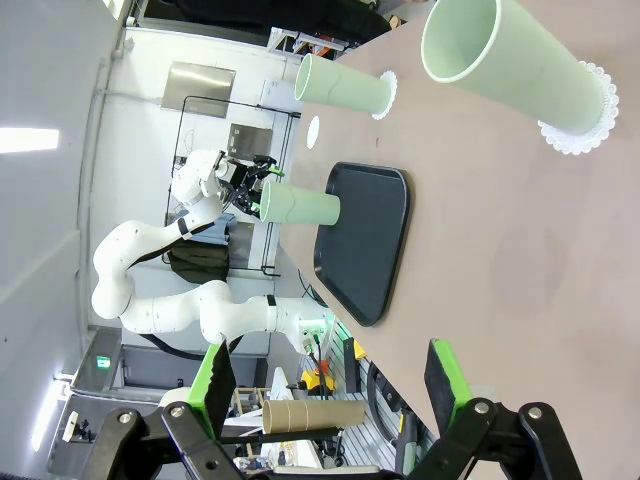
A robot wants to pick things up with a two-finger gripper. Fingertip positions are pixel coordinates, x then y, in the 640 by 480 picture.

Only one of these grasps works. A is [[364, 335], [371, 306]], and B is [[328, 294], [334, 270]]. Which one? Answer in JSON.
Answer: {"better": "A", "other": "misses"}

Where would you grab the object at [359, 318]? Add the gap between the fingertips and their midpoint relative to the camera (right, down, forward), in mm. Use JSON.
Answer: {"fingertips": [[395, 190], [404, 157]], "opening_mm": 54, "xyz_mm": [122, -123, 550]}

